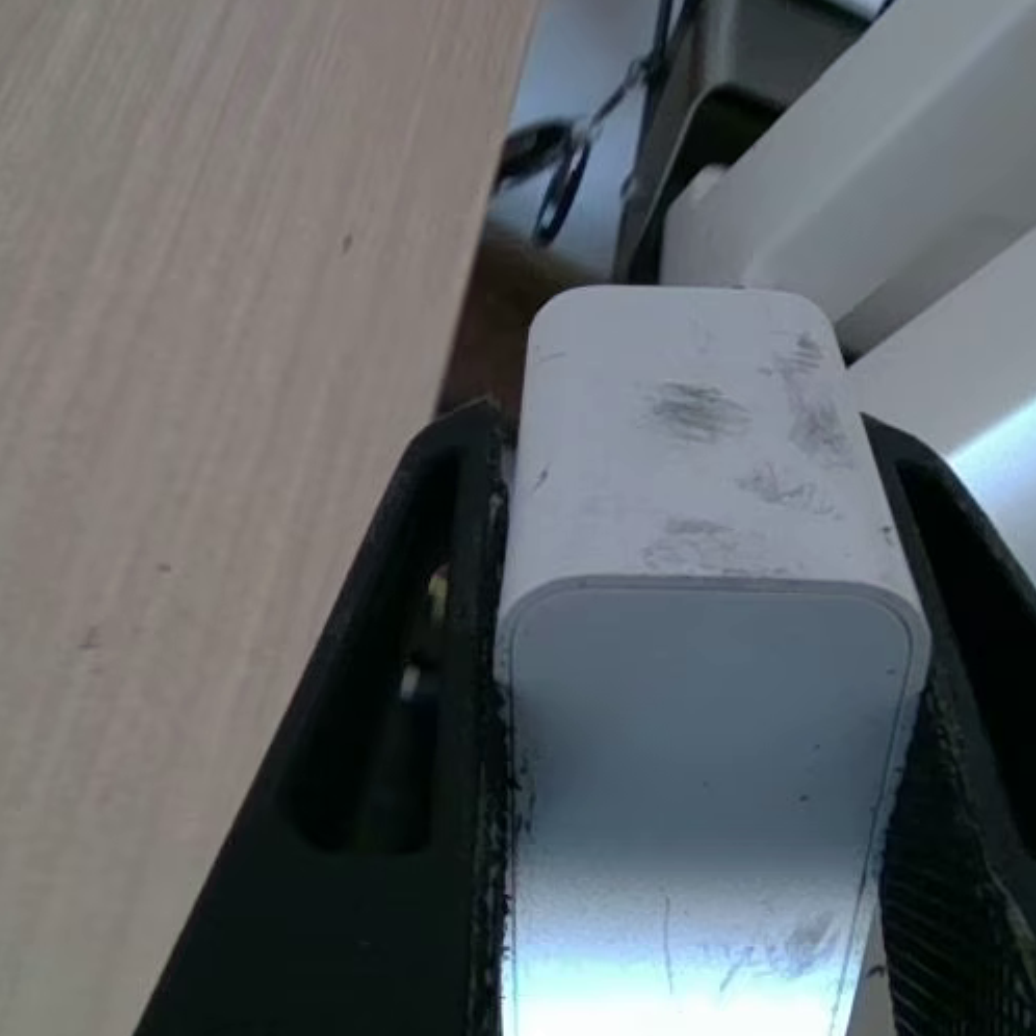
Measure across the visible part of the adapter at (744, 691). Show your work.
Actual span: about 3.0 cm
Edges: (503, 685), (919, 696)
Span in pixels = sqrt((919 - 503)^2 + (696 - 685)^2) = 416 px
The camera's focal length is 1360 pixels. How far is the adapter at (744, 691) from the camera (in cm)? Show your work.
Depth = focal length * actual span / span in pixels = 1360 * 3.0 / 416 = 9.8 cm
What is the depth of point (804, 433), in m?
0.107
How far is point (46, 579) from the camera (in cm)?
30.8
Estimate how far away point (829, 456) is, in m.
0.104
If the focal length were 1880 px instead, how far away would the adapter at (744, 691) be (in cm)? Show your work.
Depth = focal length * actual span / span in pixels = 1880 * 3.0 / 416 = 13.6 cm
